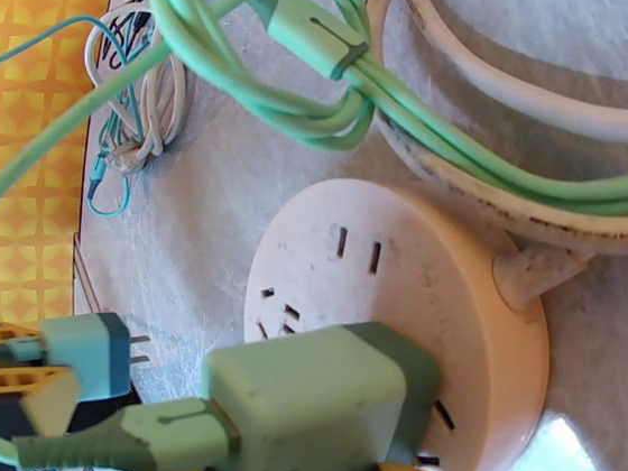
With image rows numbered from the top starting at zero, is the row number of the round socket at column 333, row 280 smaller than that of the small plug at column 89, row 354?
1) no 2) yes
2

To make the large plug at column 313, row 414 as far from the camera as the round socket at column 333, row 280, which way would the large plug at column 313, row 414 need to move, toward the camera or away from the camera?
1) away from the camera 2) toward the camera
1

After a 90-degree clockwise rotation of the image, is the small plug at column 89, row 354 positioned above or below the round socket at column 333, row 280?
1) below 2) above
2

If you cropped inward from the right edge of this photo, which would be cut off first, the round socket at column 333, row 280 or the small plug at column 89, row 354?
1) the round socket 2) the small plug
1

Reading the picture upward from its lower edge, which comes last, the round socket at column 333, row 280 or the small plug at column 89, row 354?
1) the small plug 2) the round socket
2

